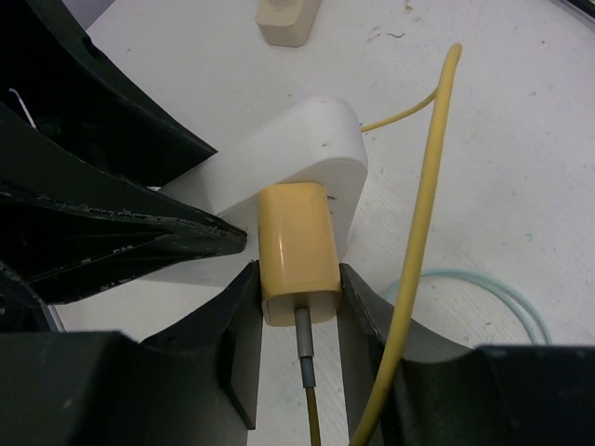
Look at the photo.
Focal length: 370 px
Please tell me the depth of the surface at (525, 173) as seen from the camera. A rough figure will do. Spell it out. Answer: Two hundred seventy-one millimetres
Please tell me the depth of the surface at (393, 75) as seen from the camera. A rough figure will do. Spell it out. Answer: Three hundred nineteen millimetres
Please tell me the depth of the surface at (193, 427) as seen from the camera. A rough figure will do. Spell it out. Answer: Sixty-three millimetres
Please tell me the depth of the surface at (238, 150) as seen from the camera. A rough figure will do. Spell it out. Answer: One hundred forty-five millimetres
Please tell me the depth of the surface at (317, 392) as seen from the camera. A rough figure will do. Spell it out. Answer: Two hundred eighty-two millimetres
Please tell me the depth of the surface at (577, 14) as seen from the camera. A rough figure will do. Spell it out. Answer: Two hundred eighty-four millimetres
